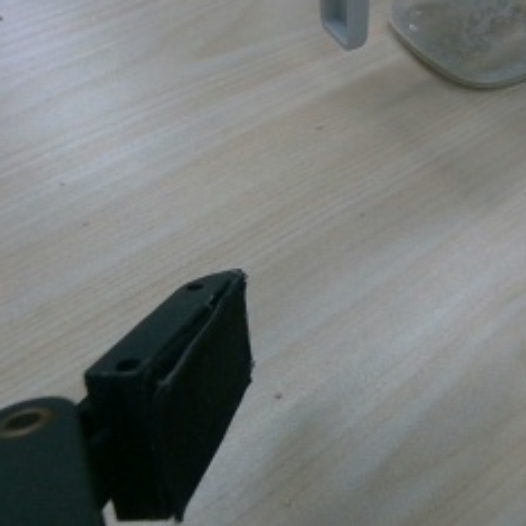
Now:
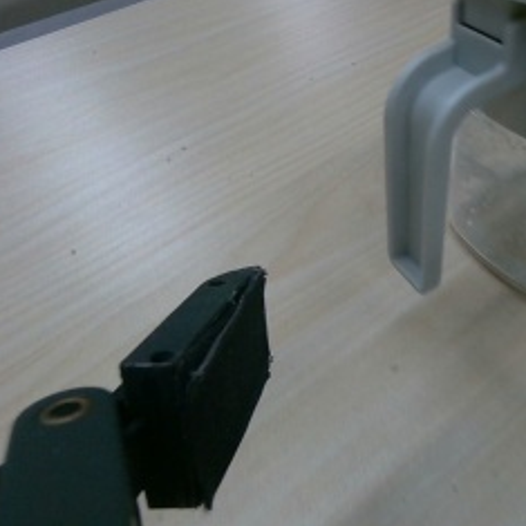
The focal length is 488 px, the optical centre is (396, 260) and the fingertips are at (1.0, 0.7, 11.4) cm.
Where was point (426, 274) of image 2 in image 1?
[351, 32]
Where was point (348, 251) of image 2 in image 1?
[287, 39]
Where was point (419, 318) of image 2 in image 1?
[349, 93]
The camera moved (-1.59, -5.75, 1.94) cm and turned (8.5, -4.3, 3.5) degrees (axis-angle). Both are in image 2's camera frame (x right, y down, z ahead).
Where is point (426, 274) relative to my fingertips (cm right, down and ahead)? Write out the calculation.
Match in image 1: (351, 32)
Lens distortion: small
Without the rotation = (351, 32) rotated by (-8.5, 4.3, -3.5) degrees = (378, 118)
Shift in y = 118 − 274 = -156 px
Pixels from centre = 118 − 260 = -142 px
Depth = (focal length × move down − pixels from centre × move ahead) ÷ shift = (488 × (-5.75) − (-142) × 1.94) ÷ (-156) = (-2806 − (-275.48)) ÷ (-156) = -2530.52 ÷ (-156) = 16.2 cm
Right of the camera = (x − centre x) × depth ÷ focal length = (426 − 396) × 16.2 ÷ 488 = 1.0 cm
Down from the camera = (y − centre y) × depth ÷ focal length = (274 − 260) × 16.2 ÷ 488 = 0.5 cm
From the fingertips = (right, down, depth) − fingertips = (1.0, 0.5, 16.2) − (1.0, 0.7, 11.4) = (0.0, -0.2, 4.8) cm
If I closed now, would that point be between the fingertips? no
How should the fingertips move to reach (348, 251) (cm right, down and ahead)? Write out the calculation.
Match in image 1: (287, 39)
Lens distortion: small
Without the rotation = (287, 39) rotated by (-8.5, 4.3, -3.5) degrees = (319, 129)
Shift in y = 129 − 251 = -122 px
Pixels from centre = 129 − 260 = -131 px
Depth = (focal length × move down − pixels from centre × move ahead) ÷ shift = (488 × (-5.75) − (-131) × 1.94) ÷ (-122) = (-2806 − (-254.14)) ÷ (-122) = -2551.86 ÷ (-122) = 20.9 cm
Right of the camera = (x − centre x) × depth ÷ focal length = (348 − 396) × 20.9 ÷ 488 = -2.1 cm
Down from the camera = (y − centre y) × depth ÷ focal length = (251 − 260) × 20.9 ÷ 488 = -0.4 cm
From the fingertips = (right, down, depth) − fingertips = (-2.1, -0.4, 20.9) − (1.0, 0.7, 11.4) = (-3.1, -1.1, 9.5) cm
If I closed now, would that point be between the fingertips? no
